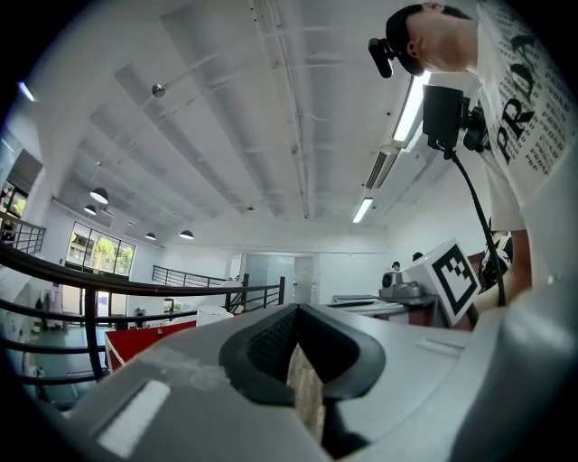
Q: Judging by depth only, is the kettle @ 214,314 nearer to the viewer than the spot at 348,291? Answer yes or no.
A: yes
Q: When you look at this picture and think about how far things are from the camera, which would you say is nearer, the spot at 275,163 or the spot at 212,283?
A: The spot at 275,163, by the look of it.
Q: Which lies at the greater depth: the spot at 349,223 or the spot at 352,197?
A: the spot at 349,223
Q: How far away from the viewer does the spot at 182,253 sit in feet? No need to be exact.
A: About 16 feet.
Q: The kettle @ 214,314 is how far from the spot at 349,223 in feet? No need to be exact.
A: My estimate is 15 feet.
Q: Work out how far the spot at 211,240 is from the camera's viewpoint. (Unit: feet) No need to be exact.
A: Depth: 16 feet.
